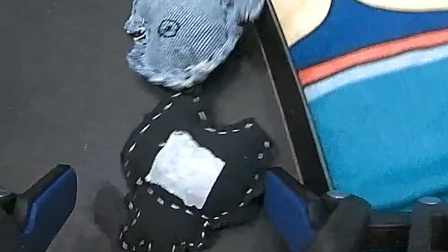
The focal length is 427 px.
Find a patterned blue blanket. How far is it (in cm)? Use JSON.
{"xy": [442, 66], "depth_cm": 15.9}
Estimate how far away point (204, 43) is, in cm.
16.8
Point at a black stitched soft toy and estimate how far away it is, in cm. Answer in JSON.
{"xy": [192, 180], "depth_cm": 14.4}
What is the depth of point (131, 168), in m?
0.154
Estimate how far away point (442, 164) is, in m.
0.139
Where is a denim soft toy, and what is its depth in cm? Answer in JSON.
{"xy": [192, 26], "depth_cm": 17.1}
